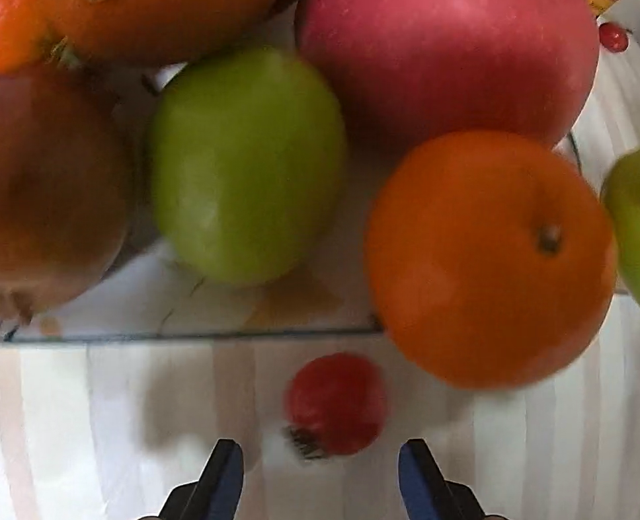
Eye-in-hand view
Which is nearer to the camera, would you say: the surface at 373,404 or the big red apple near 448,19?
It's the big red apple near 448,19.
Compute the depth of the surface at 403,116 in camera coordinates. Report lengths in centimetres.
10.8 cm, roughly.
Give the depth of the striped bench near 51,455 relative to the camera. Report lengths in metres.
Roughly 0.104 m from the viewpoint.
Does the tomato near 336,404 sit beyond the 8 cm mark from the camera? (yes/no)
yes
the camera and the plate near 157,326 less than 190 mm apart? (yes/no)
yes
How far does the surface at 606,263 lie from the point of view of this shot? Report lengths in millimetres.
Somewhere near 74 mm.
